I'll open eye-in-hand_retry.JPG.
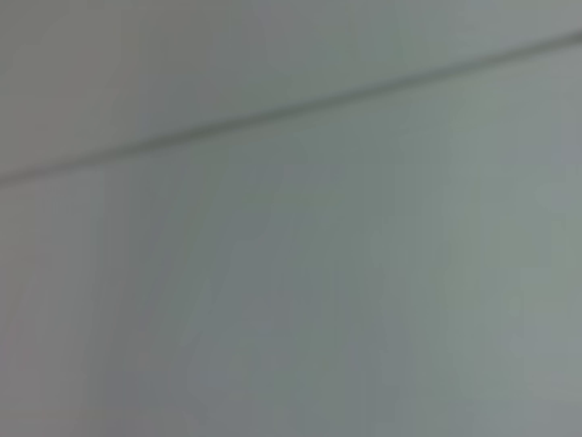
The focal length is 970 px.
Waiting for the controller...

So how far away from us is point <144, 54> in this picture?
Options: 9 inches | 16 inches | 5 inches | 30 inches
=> 16 inches
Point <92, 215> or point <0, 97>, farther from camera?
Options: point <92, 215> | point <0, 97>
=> point <0, 97>
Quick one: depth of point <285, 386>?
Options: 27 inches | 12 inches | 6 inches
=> 12 inches
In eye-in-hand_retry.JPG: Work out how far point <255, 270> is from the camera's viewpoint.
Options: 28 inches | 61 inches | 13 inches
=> 13 inches
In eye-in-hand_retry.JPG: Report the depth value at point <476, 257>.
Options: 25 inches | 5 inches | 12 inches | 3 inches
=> 12 inches
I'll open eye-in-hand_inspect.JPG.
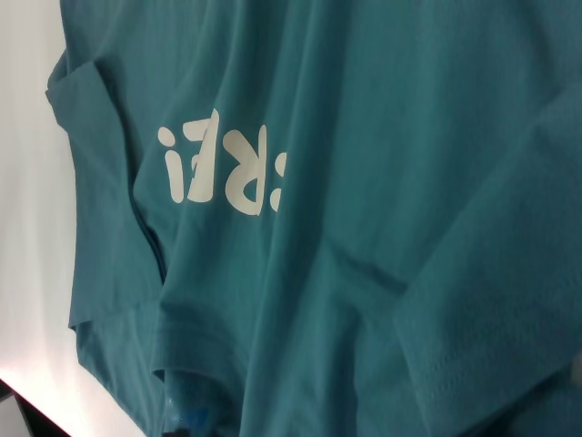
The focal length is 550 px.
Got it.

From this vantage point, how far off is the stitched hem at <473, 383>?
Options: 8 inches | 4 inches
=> 8 inches
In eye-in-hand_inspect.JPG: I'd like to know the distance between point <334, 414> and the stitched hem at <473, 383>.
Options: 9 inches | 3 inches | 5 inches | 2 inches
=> 3 inches
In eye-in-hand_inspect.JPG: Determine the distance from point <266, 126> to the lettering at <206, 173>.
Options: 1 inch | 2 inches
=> 2 inches
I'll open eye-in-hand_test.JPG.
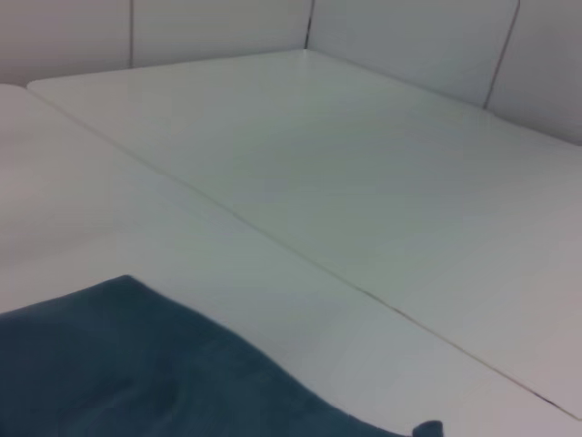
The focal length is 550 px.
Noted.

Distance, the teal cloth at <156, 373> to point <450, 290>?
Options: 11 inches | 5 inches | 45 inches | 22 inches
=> 11 inches
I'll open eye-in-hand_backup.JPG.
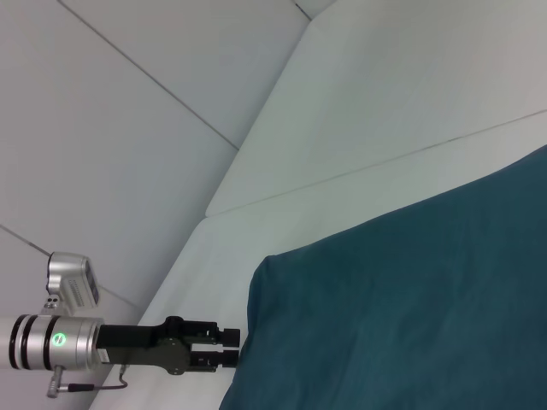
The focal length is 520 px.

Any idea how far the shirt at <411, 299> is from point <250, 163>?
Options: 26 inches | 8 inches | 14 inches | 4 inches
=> 26 inches
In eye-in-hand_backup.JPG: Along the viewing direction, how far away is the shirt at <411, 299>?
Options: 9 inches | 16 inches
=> 16 inches
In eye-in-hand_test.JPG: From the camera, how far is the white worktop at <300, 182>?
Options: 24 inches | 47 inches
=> 24 inches
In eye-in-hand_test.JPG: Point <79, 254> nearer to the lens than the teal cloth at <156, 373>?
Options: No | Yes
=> No
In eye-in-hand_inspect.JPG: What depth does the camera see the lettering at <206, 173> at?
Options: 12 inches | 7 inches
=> 12 inches
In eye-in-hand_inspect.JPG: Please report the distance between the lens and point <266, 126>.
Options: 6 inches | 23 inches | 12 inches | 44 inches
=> 12 inches
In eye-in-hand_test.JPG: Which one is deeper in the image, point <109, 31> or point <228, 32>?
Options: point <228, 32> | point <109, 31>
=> point <228, 32>
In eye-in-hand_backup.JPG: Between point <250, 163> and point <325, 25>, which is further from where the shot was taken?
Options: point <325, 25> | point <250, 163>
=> point <325, 25>
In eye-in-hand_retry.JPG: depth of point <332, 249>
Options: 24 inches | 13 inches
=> 13 inches
